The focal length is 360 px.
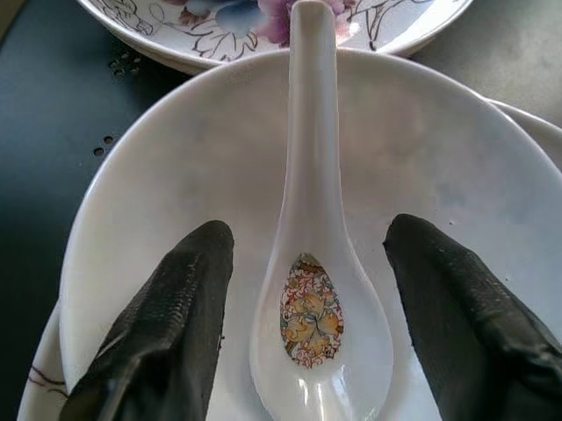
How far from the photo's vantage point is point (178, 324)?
0.060 meters

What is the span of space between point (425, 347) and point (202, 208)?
75mm

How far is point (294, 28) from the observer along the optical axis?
0.099 meters

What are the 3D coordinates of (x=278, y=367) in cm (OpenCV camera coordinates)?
(-0.1, 5.1, 11.2)

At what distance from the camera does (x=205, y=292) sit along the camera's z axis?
0.235 feet

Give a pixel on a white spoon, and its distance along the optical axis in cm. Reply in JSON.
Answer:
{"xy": [319, 289], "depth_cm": 11.7}

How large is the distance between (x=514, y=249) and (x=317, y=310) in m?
0.066

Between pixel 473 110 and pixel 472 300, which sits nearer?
pixel 472 300

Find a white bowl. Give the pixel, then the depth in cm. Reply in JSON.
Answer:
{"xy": [492, 219], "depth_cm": 11.7}

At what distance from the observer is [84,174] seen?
0.147 meters

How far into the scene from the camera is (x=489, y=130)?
11.0cm

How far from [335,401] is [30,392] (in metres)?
0.092

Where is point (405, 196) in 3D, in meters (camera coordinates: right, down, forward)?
(0.046, -0.003, 0.133)

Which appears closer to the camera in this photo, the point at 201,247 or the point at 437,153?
the point at 201,247

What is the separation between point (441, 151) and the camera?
0.122 meters

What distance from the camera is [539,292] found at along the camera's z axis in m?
0.104

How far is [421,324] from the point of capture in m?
0.081

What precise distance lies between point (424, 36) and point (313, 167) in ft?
0.297

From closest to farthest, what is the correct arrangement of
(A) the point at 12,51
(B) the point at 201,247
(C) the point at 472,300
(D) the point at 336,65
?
(C) the point at 472,300, (B) the point at 201,247, (D) the point at 336,65, (A) the point at 12,51
